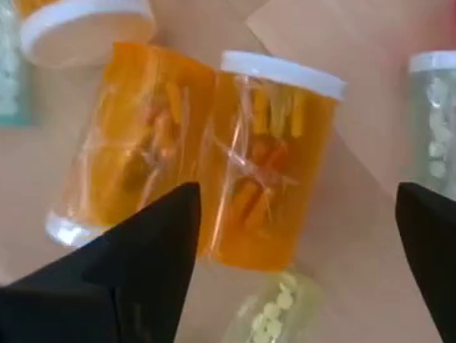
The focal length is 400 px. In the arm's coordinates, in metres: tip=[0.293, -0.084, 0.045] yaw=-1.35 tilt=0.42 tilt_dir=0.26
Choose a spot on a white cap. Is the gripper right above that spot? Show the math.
White cap: at (74, 30)
Where the gripper would land: (294, 189)
Offset right in the image ~ -0.077 m
Offset up in the image ~ 0.055 m
Image right, in the arm's axes = (cos(yaw), sin(yaw)) = (cos(-1.35), sin(-1.35)) = (0.219, -0.976)
Image up, in the arm's axes = (-sin(yaw), cos(yaw)) = (0.976, 0.219)
Move = offset right * image right + offset up * image up = -0.077 * (0.219, -0.976) + 0.055 * (0.976, 0.219) = (0.037, 0.087) m
Goal = tip + move = (0.293, -0.084) + (0.037, 0.087) = (0.330, 0.003) m
Distance to move = sqrt(0.037**2 + 0.087**2) = 0.095 m
Lined up (within 0.02 m)? 0.095 >= 0.02, so no
